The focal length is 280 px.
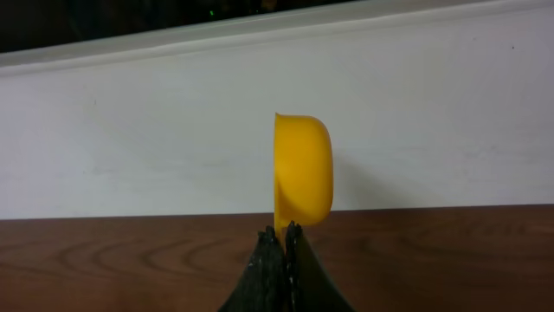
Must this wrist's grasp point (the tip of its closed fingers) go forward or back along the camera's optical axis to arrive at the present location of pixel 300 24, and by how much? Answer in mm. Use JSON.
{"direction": "forward", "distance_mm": 277}

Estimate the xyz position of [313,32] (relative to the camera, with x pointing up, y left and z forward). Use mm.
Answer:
(162, -53, 373)

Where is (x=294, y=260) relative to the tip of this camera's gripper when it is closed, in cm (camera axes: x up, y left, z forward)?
(0.6, -0.6, -1.9)

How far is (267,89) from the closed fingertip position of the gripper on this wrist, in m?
0.36

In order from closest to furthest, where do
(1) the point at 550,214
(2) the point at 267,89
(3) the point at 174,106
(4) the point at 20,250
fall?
(2) the point at 267,89 < (3) the point at 174,106 < (1) the point at 550,214 < (4) the point at 20,250

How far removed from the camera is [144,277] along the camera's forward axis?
1.719ft

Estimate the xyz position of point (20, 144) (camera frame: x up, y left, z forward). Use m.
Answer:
(0.020, 0.497, 0.544)

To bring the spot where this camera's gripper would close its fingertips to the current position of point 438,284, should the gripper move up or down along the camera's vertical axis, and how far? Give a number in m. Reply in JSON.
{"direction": "down", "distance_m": 0.172}

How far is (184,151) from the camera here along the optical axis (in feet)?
1.70

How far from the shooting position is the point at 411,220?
21.27 inches

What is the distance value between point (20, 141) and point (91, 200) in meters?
0.18

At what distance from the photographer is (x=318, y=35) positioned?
0.38 m

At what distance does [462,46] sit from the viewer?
1.207ft

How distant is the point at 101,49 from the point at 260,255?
18.47 inches

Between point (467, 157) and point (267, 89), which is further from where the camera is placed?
point (467, 157)

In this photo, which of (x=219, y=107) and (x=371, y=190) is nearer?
(x=219, y=107)

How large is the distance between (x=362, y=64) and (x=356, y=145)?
14.0 centimetres

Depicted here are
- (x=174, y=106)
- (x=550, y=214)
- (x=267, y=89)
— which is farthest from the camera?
(x=550, y=214)

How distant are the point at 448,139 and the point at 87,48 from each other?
600mm

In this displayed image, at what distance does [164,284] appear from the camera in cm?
50.7

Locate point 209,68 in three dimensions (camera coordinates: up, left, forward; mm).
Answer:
(128, 97, 417)

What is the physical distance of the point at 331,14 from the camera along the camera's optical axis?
0.38m

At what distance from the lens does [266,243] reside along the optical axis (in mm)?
90

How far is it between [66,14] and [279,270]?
4.737ft

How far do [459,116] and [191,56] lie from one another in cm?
41.6

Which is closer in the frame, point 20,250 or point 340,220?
point 340,220

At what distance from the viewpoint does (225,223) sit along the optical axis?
59.9 centimetres
